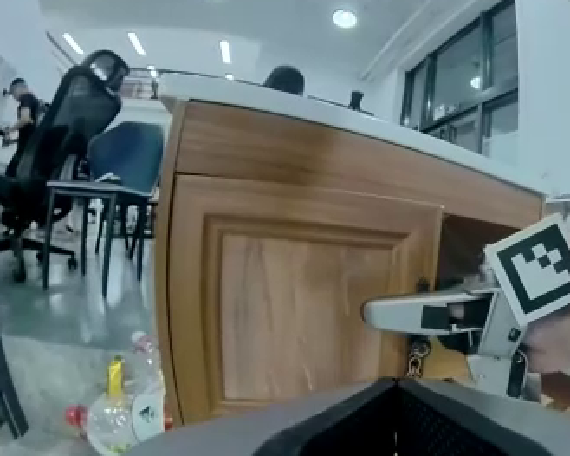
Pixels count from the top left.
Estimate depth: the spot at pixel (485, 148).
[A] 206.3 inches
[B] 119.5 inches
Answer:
[B]
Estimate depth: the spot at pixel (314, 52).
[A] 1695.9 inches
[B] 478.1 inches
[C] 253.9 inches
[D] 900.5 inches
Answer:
[C]
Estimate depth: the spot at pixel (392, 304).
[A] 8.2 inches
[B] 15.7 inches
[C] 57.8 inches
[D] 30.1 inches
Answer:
[A]
